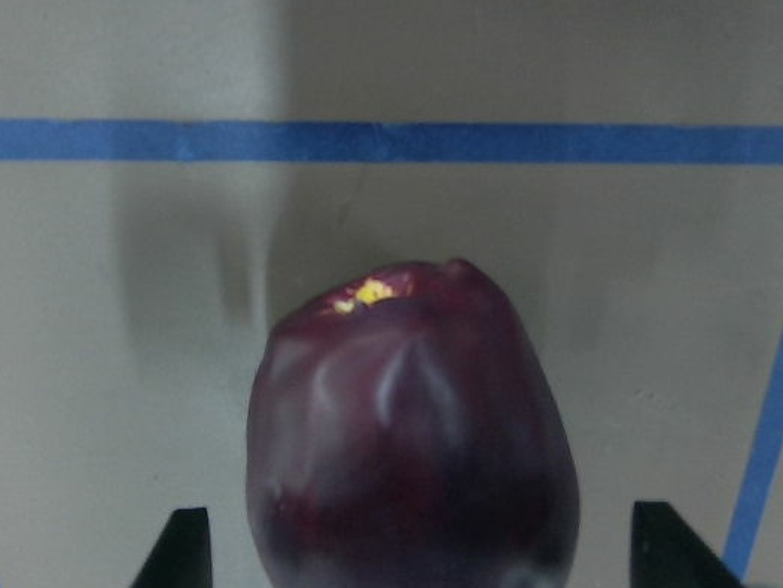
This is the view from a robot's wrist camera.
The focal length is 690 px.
the dark maroon apple vertical offset from gripper line, tool frame (mm; count up as positive) = +21
L/R offset from the jaws to the dark maroon apple (mm; count right as positive) = -3
the dark maroon apple depth estimate (mm) = 131
